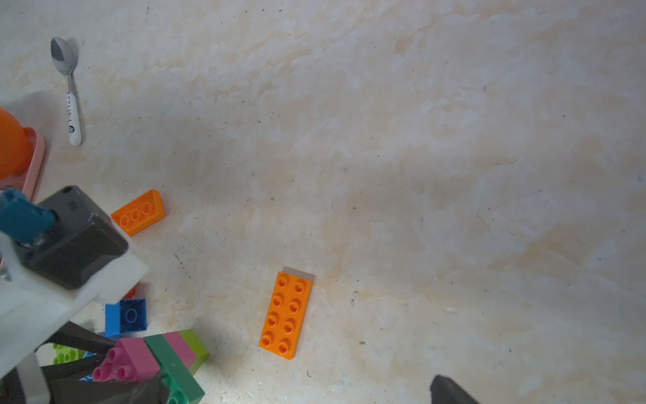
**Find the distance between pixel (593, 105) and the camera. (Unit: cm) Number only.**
23.0

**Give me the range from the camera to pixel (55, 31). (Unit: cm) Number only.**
43.8

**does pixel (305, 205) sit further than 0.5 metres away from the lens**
No.

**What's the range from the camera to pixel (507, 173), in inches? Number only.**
9.1

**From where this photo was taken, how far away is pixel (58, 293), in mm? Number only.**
102

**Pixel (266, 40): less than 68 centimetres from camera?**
Yes.

